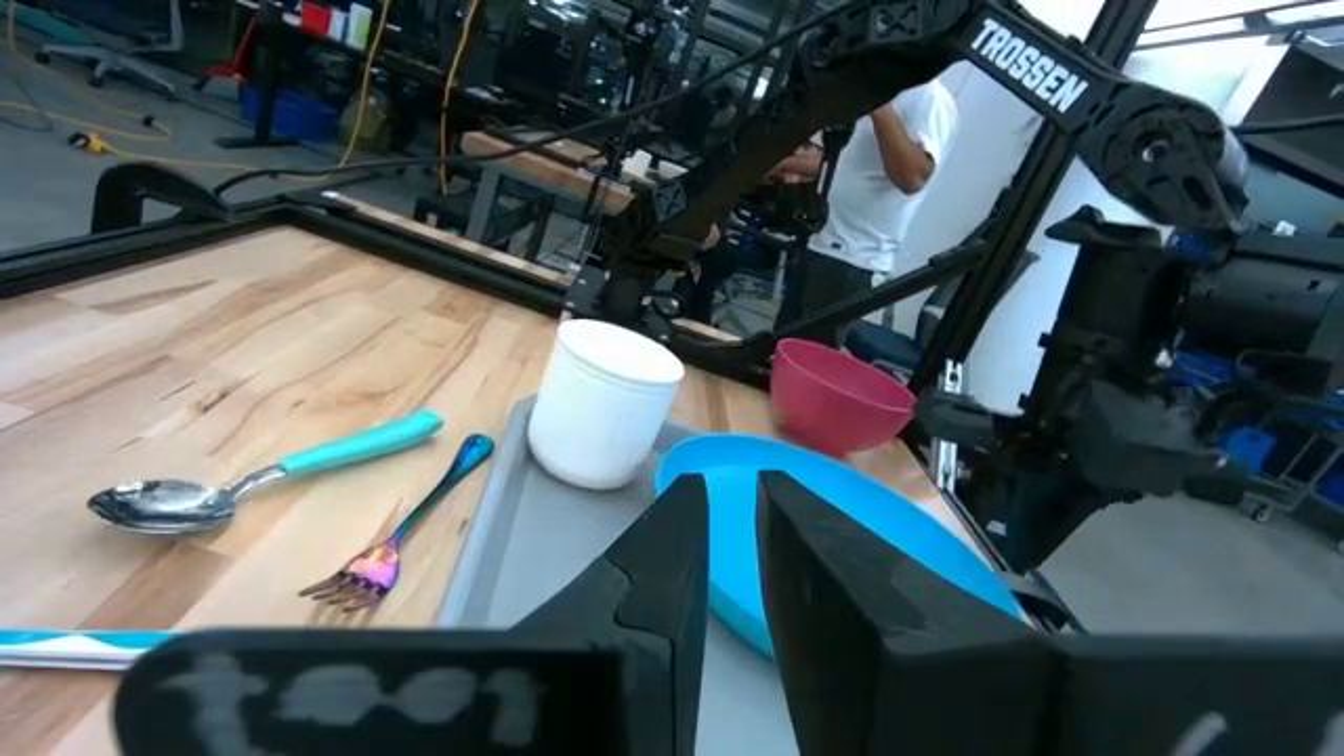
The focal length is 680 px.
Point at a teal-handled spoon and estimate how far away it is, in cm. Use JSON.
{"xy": [164, 507], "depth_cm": 28.7}
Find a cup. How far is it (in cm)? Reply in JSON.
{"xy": [614, 370], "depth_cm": 41.4}
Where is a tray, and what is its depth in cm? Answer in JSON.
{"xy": [549, 523], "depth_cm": 40.3}
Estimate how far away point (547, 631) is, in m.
0.059
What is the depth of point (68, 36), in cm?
378.1
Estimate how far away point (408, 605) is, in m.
0.313
